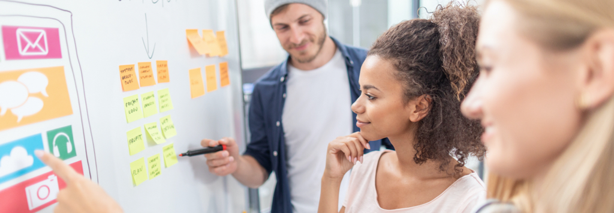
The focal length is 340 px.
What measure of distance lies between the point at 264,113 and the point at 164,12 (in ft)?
2.25

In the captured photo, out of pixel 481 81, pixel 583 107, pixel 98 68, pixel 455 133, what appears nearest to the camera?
pixel 583 107

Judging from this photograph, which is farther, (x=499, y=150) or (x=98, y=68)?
(x=98, y=68)

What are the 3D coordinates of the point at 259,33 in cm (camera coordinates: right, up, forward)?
(-31, 48, 220)

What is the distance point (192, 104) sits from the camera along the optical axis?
3.66 ft

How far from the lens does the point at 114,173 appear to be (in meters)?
0.78

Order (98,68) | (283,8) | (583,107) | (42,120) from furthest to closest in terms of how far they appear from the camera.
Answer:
(283,8)
(98,68)
(42,120)
(583,107)

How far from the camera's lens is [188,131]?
110cm

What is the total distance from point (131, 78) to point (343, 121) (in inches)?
34.3

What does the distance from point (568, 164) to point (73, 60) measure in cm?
84

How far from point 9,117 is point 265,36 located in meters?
1.76

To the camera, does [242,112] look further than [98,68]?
Yes

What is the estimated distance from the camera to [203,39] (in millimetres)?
1186

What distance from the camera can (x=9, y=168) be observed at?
57 centimetres

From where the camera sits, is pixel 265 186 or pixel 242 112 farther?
pixel 265 186

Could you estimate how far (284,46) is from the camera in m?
1.46

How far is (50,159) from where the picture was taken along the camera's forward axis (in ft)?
1.92

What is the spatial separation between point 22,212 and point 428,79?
92cm

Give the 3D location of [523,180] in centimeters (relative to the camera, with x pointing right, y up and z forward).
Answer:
(32, -11, 50)

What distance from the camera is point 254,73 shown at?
2141mm

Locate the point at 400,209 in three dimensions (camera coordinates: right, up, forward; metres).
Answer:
(0.26, -0.28, 0.93)

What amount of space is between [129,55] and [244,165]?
26.7 inches

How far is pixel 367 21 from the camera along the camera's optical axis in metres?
3.18
